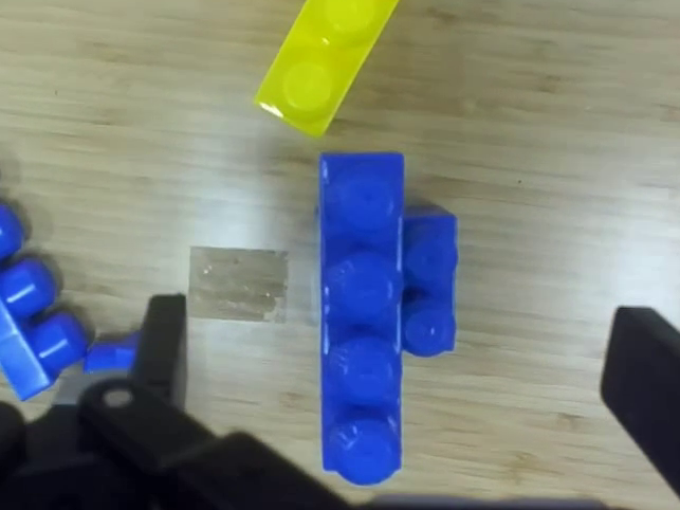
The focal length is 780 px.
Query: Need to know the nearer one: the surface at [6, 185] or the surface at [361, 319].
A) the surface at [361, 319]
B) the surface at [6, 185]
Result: A
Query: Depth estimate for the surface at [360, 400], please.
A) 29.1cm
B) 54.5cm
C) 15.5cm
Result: A
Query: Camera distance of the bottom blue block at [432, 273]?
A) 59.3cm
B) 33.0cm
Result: B
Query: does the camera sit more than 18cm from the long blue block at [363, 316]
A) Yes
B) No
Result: A
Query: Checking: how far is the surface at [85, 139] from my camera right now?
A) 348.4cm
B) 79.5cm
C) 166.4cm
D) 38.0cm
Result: D
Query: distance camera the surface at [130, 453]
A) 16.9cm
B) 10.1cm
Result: B
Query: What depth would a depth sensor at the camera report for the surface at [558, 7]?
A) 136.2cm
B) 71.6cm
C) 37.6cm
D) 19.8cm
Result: C
